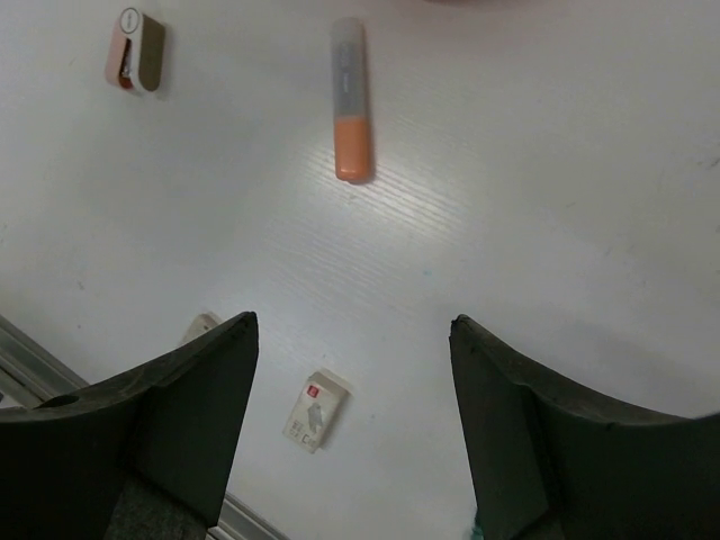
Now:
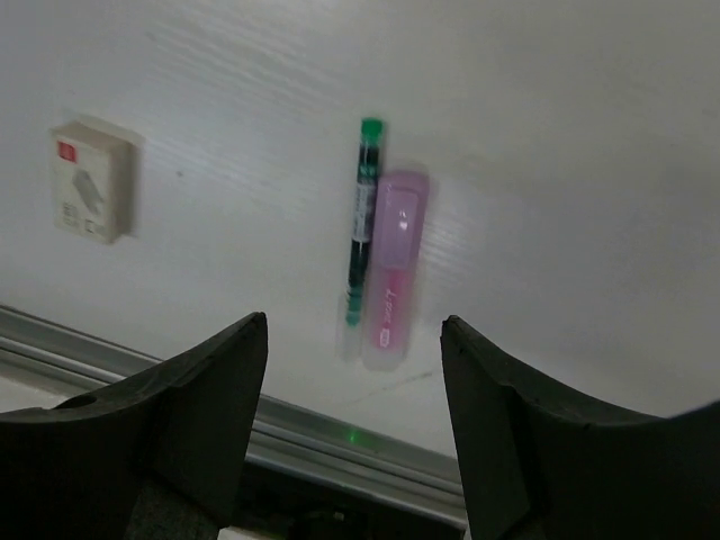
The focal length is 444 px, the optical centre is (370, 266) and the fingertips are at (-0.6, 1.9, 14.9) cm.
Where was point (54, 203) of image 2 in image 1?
[288, 419]
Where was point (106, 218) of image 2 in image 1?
[318, 436]
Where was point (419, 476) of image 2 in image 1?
out of view
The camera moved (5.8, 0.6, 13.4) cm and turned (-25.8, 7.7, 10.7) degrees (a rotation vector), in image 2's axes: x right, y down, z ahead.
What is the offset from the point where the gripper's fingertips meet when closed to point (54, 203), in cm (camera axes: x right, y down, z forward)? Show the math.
Match in image 1: (288, 419)
Lens distortion: small
Without the rotation = (288, 419) rotated by (25.8, -7.7, -10.7) degrees = (241, 233)
Parallax in x = 241 - 54 = 187 px
Pixels from centre = 241 - 370 = -129 px
Depth = (focal length × move right - pixels from centre × move ahead) / parallax = (444 × 5.8 - (-129) × 13.4) / 187 = (2575.2 - (-1728.6)) / 187 = 4303.8 / 187 = 23.0 cm
Right of the camera ≈ -16.6 cm
Down from the camera ≈ -3.4 cm
From the fingertips = (right, down, depth) - fingertips = (-16.6, -3.4, 23.0) - (-0.6, 1.9, 14.9) = (-16.0, -5.3, 8.1) cm
Between the fingers? no
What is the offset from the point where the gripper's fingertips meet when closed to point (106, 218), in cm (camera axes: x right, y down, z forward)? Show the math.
Match in image 1: (318, 436)
Lens distortion: small
Without the rotation = (318, 436) rotated by (25.8, -7.7, -10.7) degrees = (274, 242)
Parallax in x = 274 - 106 = 168 px
Pixels from centre = 274 - 370 = -96 px
Depth = (focal length × move right - pixels from centre × move ahead) / parallax = (444 × 5.8 - (-96) × 13.4) / 168 = (2575.2 - (-1286.4)) / 168 = 3861.6 / 168 = 23.0 cm
Right of the camera ≈ -13.9 cm
Down from the camera ≈ -2.5 cm
From the fingertips = (right, down, depth) - fingertips = (-13.9, -2.5, 23.0) - (-0.6, 1.9, 14.9) = (-13.3, -4.4, 8.1) cm
Between the fingers? no
